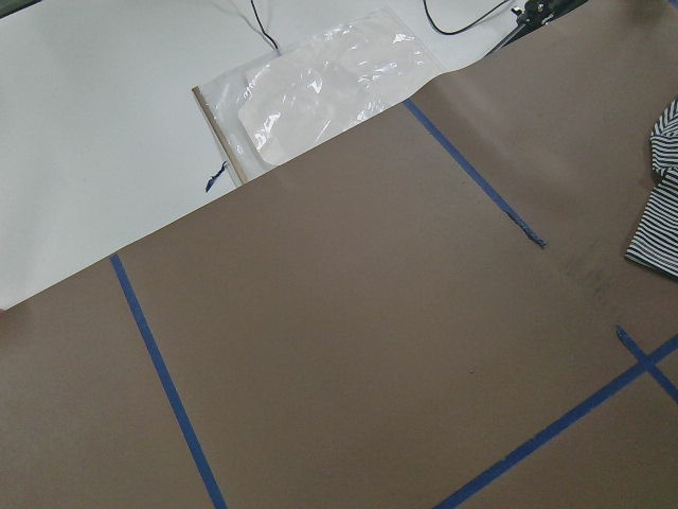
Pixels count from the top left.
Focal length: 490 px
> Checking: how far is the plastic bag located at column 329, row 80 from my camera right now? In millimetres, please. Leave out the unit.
798
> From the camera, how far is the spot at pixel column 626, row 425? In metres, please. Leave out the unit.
0.440
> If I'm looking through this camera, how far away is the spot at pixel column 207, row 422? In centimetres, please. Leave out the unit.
47.2
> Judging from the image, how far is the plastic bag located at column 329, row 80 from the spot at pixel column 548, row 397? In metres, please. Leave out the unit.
0.577
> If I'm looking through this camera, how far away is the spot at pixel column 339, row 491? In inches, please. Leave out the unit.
17.2
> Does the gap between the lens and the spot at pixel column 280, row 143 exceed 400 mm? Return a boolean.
True
